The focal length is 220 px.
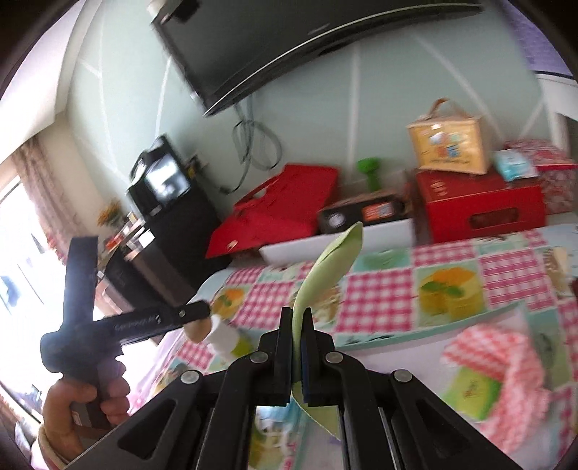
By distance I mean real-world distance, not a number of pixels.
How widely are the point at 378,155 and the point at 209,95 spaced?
22.48 inches

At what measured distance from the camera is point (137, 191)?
0.693 m

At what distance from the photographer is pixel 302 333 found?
95mm

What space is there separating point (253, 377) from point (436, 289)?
32.3 centimetres

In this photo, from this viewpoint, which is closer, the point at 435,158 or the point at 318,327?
the point at 318,327

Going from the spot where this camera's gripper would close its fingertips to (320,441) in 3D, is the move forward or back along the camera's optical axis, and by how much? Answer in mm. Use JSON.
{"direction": "forward", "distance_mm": 66}

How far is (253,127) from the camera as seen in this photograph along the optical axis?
71.1cm

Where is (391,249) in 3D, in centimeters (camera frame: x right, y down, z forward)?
(21.4, -1.2, 44.7)

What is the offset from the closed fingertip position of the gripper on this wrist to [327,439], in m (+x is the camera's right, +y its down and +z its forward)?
(0.040, 0.184, 0.066)

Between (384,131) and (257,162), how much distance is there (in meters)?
0.484

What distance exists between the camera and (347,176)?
0.711m

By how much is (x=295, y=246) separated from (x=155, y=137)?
1.018 meters

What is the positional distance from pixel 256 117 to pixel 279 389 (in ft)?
2.723

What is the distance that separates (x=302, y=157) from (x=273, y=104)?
0.721 feet

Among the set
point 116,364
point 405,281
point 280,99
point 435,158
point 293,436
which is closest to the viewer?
point 116,364

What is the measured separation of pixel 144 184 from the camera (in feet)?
2.360

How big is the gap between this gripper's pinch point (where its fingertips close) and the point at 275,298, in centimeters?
34.8

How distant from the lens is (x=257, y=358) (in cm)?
7.9

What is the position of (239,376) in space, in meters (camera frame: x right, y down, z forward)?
(-0.018, 0.042, 0.067)

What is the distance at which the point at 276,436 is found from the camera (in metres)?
0.223

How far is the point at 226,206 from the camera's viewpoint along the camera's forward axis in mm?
1008

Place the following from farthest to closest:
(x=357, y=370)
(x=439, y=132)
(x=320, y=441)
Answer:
(x=439, y=132)
(x=320, y=441)
(x=357, y=370)

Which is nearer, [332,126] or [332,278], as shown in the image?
[332,278]

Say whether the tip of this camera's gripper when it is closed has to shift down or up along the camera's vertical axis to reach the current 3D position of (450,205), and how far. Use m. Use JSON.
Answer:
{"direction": "up", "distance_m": 0.141}

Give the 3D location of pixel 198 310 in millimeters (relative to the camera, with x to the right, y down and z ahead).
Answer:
(-94, 56, 203)

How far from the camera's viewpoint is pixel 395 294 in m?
0.329

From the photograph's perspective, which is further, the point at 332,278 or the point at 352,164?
the point at 352,164
